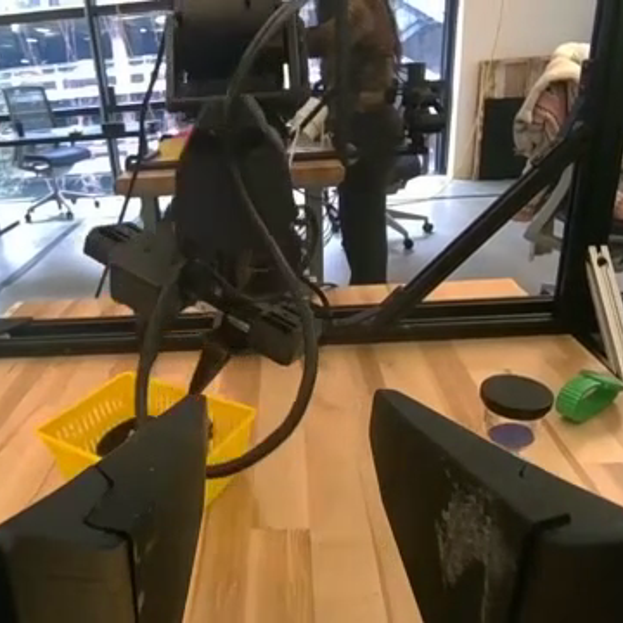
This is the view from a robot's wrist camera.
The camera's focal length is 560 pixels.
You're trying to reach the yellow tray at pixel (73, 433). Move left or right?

Left.

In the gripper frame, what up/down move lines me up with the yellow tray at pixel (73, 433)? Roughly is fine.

21 cm down.

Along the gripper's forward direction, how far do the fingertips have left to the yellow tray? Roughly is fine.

33 cm.

